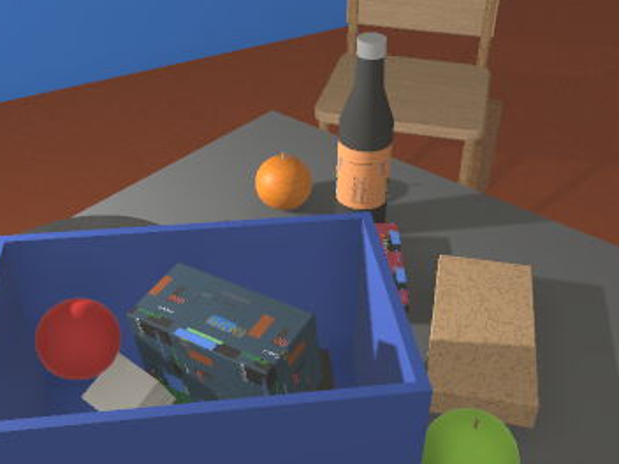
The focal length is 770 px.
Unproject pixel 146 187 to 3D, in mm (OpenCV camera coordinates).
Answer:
(-207, -57, 979)

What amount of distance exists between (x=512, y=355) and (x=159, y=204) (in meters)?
0.469

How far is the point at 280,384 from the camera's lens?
0.524m

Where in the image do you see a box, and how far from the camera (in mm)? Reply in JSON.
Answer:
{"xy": [224, 338], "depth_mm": 530}

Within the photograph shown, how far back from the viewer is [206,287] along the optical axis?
22.43 inches

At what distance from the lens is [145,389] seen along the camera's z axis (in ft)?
1.887

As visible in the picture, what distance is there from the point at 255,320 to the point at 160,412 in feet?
0.341

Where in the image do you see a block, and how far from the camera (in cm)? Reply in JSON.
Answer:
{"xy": [125, 389], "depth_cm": 57.8}

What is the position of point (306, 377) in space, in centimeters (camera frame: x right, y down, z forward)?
(-0.2, 10.6, 55.9)

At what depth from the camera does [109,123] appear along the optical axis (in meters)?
2.878

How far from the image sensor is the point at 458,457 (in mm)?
568

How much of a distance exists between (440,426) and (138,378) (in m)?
0.235

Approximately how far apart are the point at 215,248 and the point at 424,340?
250 mm

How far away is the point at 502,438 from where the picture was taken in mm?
578

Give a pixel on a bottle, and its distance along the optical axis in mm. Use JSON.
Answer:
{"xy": [366, 136], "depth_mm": 819}

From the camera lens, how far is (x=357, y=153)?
833 millimetres

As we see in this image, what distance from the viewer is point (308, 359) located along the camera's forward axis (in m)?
0.553
